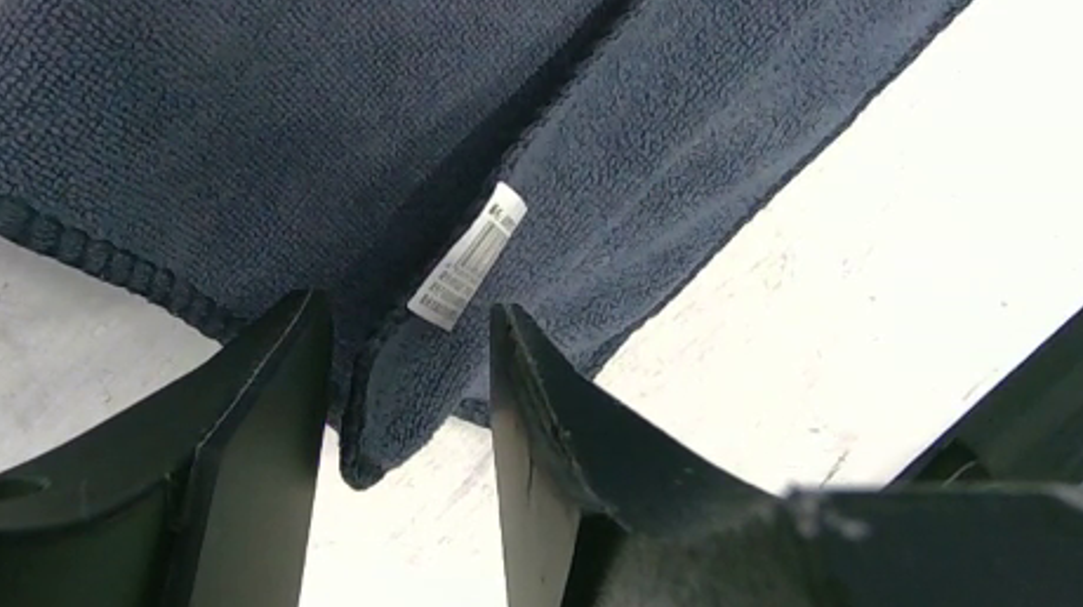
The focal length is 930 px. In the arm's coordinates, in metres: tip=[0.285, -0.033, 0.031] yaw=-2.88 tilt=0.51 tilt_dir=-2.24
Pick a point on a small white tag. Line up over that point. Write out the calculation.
Small white tag: pixel (450, 285)
Spot straight below the gripper: (369, 259)
Offset right in the picture ≈ 0.012 m
Offset up in the picture ≈ -0.004 m
Picture right, in the arm's axes = (cos(yaw), sin(yaw)) = (cos(-2.88), sin(-2.88)) = (-0.966, -0.259)
Picture up, in the arm's axes = (-sin(yaw), cos(yaw)) = (0.259, -0.966)
Move = offset right × picture right + offset up × picture up = 0.012 × (-0.966, -0.259) + (-0.004) × (0.259, -0.966) = (-0.013, 0.001) m
Goal = tip + move = (0.285, -0.033) + (-0.013, 0.001) = (0.272, -0.032) m
Length of the move = √((-0.013)² + 0.001²) = 0.013 m
Lined up already (within 0.02 m)? 0.013 < 0.02, so yes
